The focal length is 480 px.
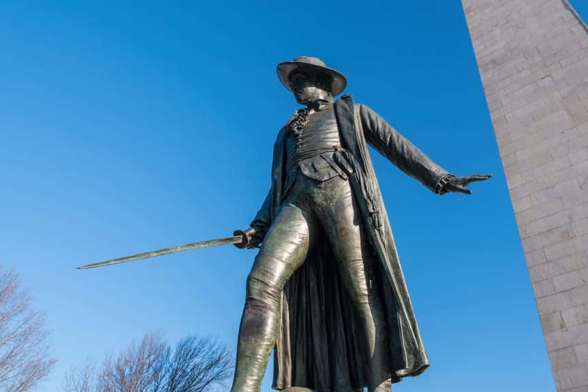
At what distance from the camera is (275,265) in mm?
3126

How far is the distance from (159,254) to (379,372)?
1693 millimetres

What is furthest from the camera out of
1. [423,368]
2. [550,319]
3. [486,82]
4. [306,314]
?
[486,82]

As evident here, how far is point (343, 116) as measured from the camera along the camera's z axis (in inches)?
149

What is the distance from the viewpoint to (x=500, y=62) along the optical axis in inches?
429

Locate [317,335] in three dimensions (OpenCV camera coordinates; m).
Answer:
(0.18, 0.95, 3.37)

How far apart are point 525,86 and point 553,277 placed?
440 centimetres

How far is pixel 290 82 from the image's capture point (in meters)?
4.06

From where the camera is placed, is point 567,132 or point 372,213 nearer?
point 372,213

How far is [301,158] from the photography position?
364cm

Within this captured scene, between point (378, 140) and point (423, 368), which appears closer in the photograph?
point (423, 368)

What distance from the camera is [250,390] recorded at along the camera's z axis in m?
2.80

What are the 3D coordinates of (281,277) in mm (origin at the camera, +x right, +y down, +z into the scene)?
(-64, 511, 3127)

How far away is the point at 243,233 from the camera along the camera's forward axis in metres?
3.76

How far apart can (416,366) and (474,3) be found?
1198 cm

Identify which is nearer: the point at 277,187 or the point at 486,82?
the point at 277,187

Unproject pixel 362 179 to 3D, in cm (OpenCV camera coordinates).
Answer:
(51, -12, 346)

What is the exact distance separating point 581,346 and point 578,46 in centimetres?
627

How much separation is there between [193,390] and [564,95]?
18563 millimetres

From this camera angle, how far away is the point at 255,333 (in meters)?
2.92

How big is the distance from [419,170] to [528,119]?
24.8ft

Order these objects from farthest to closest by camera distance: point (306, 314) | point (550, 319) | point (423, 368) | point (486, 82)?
1. point (486, 82)
2. point (550, 319)
3. point (306, 314)
4. point (423, 368)

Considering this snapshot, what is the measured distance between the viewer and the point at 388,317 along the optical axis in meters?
3.15
